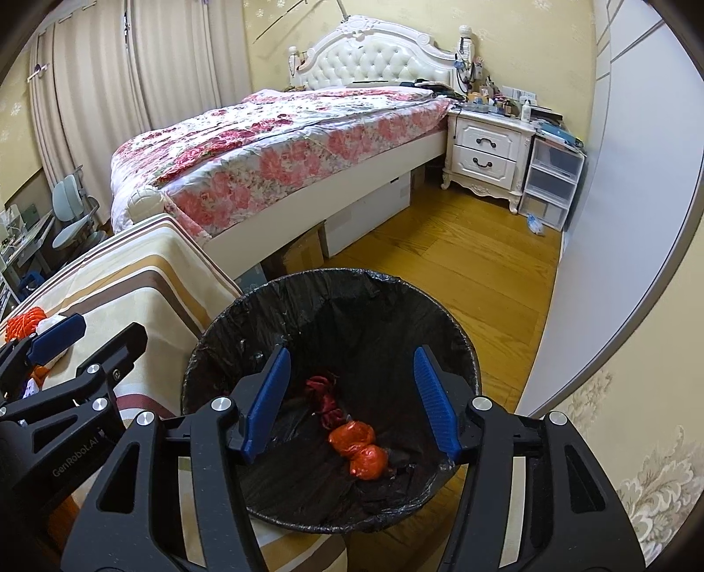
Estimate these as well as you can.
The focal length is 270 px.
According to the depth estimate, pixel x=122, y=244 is 287 millimetres from the camera.
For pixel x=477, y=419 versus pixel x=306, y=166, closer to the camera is pixel x=477, y=419.
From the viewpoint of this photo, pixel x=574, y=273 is 705 millimetres away.
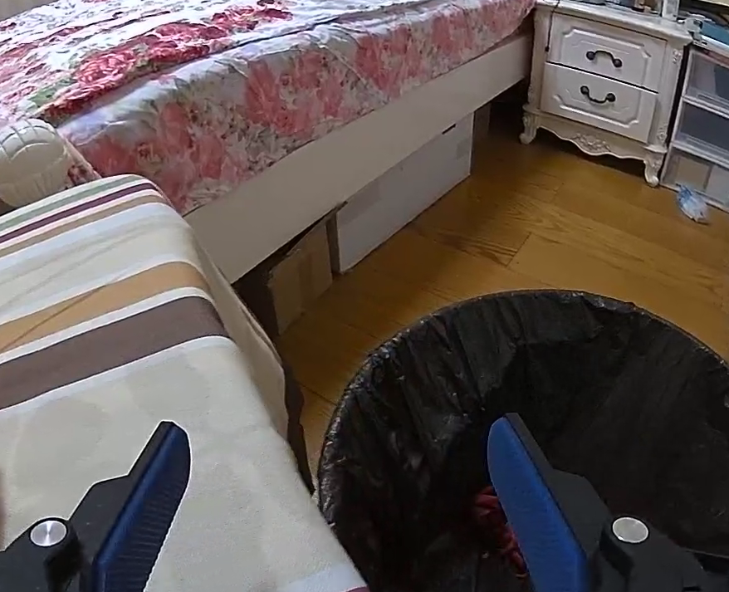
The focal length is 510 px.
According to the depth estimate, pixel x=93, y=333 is 209 millimetres from the camera.
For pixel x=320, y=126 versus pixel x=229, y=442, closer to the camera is pixel x=229, y=442.
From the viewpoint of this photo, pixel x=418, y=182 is 1317 millimetres away.
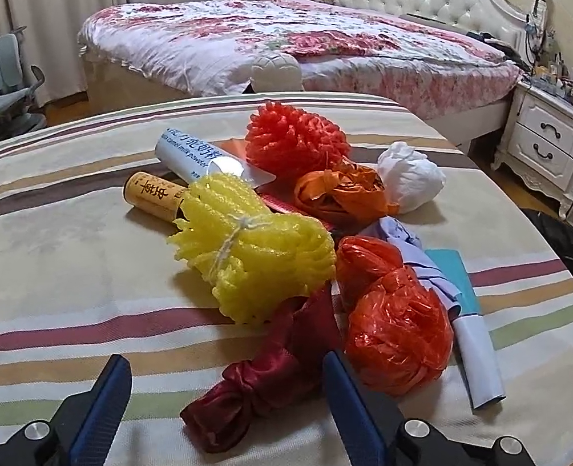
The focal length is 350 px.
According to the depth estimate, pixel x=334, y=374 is 101 millimetres from the camera.
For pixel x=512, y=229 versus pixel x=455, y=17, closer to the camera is pixel x=512, y=229.
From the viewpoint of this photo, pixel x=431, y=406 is 127 millimetres away.
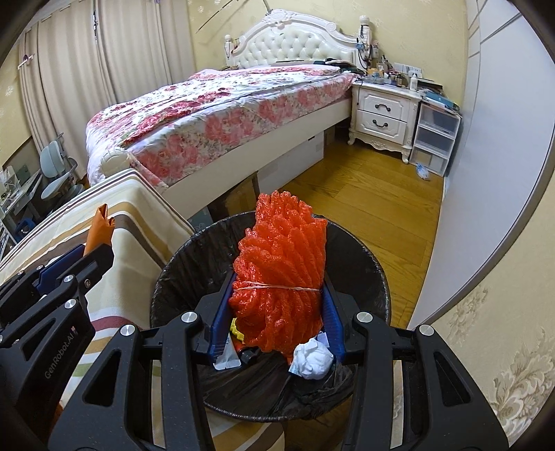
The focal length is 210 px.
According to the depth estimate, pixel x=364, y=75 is 1349 millimetres from the camera.
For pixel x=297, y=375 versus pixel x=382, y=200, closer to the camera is pixel x=297, y=375.
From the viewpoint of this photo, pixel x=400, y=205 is 1096 millimetres away.
